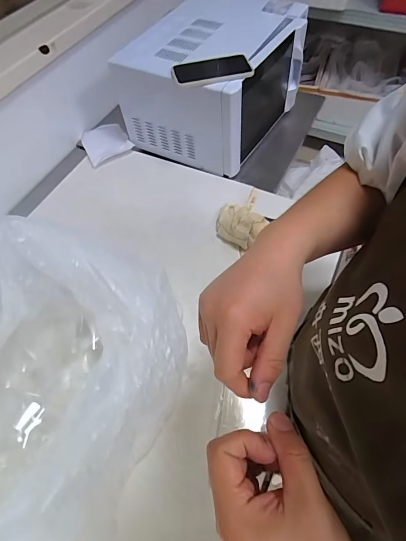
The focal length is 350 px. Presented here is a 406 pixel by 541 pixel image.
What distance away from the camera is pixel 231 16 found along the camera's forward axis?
81.4 centimetres

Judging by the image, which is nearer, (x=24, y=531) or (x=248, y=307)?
(x=248, y=307)

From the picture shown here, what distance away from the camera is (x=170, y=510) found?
54.7 cm

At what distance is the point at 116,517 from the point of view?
529 mm

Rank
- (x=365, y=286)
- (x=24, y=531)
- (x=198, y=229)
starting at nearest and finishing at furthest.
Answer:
(x=365, y=286), (x=24, y=531), (x=198, y=229)

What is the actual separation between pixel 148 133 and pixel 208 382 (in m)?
0.631

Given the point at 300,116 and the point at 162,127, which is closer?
the point at 162,127

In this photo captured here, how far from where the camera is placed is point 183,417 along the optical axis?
0.618 metres

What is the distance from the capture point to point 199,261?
74.9 centimetres

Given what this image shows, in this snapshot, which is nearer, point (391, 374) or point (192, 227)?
point (391, 374)

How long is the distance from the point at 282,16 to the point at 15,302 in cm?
87.7

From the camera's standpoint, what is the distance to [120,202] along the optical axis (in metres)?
0.842

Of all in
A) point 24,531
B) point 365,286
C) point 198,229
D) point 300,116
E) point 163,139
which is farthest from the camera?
point 300,116

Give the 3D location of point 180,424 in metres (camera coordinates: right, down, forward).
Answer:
(-0.037, 0.254, 0.611)

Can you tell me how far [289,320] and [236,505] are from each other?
129 mm

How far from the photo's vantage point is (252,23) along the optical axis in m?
0.804

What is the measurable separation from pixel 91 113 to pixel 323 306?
1.030 m

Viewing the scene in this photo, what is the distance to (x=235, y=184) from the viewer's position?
867mm

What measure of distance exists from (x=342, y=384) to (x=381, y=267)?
0.110 meters

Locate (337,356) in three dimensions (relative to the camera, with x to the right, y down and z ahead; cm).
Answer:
(12.3, 7.7, 32.4)

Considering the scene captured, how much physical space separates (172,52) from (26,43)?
1.282ft

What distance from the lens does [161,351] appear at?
0.531 metres

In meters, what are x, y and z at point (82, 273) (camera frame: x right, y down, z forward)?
(-0.197, 0.002, 0.582)
